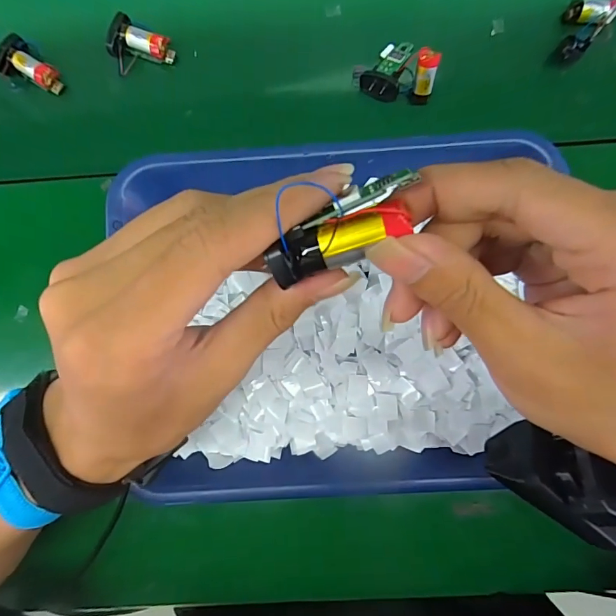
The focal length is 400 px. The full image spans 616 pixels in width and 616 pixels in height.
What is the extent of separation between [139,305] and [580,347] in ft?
0.42

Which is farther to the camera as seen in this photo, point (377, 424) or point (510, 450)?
point (377, 424)

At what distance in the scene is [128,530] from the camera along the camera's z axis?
0.977ft

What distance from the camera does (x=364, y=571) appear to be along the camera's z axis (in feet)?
1.08

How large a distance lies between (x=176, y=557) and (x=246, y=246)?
11.77 inches

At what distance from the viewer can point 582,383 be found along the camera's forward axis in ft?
0.41

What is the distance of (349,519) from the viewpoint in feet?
1.11

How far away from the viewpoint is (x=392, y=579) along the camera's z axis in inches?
12.70

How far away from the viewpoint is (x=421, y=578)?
317mm

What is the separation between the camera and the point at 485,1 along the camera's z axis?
14.71 inches

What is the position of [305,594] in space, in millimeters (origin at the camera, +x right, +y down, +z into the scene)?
(-2, 233, 324)

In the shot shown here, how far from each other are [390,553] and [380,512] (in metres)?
0.03

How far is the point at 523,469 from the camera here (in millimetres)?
179

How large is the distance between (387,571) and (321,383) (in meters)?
0.17

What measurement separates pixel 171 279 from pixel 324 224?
1.88 inches

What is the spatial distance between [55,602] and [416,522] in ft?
0.89

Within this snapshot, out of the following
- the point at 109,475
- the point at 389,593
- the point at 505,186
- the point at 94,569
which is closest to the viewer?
the point at 505,186

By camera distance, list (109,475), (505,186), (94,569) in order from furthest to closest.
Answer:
(94,569) > (109,475) > (505,186)

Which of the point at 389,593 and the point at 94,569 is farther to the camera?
the point at 389,593

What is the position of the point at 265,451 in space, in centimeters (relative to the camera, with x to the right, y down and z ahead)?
(-3.1, 10.6, 29.4)

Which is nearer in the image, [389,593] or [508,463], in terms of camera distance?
[508,463]

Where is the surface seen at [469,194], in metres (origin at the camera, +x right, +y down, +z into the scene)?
(0.047, -0.033, 0.116)

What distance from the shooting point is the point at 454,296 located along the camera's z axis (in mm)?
121
